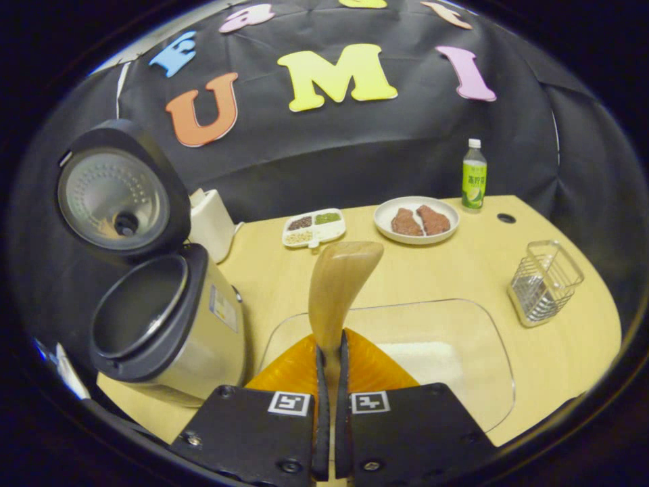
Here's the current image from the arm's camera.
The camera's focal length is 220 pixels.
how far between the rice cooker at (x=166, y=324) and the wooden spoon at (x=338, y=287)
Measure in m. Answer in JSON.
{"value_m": 0.182}
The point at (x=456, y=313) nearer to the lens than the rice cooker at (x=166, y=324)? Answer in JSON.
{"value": false}
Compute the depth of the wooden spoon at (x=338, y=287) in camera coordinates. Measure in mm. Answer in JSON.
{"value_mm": 98}
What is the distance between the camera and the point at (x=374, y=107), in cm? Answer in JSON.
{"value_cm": 55.2}
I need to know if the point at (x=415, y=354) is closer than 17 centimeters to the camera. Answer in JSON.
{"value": false}
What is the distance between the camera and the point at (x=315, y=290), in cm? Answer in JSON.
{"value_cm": 10.1}
